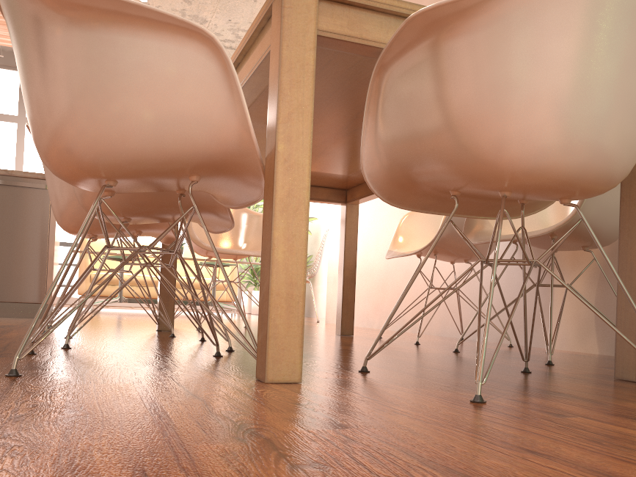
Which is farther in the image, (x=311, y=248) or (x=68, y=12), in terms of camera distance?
(x=311, y=248)

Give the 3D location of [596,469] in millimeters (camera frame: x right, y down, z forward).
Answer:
(287, 238, 645)

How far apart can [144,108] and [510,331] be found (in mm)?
2490

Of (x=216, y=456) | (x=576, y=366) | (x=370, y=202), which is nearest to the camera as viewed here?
(x=216, y=456)

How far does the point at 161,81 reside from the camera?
1331 mm

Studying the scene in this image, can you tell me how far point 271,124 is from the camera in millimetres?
1334

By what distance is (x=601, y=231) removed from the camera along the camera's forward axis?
2.22 m

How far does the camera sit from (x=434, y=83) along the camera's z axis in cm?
131

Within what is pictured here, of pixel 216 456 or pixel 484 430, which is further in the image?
pixel 484 430

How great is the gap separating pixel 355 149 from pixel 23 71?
1.43 meters

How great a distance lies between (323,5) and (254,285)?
301 inches

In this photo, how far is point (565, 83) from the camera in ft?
3.94

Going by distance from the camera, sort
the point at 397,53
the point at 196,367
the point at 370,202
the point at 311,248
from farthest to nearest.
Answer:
1. the point at 311,248
2. the point at 370,202
3. the point at 196,367
4. the point at 397,53

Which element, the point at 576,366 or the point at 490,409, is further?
the point at 576,366

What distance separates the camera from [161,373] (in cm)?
134

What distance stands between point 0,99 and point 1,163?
838 millimetres

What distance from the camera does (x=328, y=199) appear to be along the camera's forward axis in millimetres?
3472

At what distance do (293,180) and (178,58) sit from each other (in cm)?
33

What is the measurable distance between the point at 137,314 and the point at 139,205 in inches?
166

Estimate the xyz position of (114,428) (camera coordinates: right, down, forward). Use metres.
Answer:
(-0.24, 0.23, 0.76)

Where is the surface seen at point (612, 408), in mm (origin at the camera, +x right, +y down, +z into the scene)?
(512, 295, 1094)

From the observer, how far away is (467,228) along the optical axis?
8.38ft

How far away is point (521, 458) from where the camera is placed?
0.68 meters
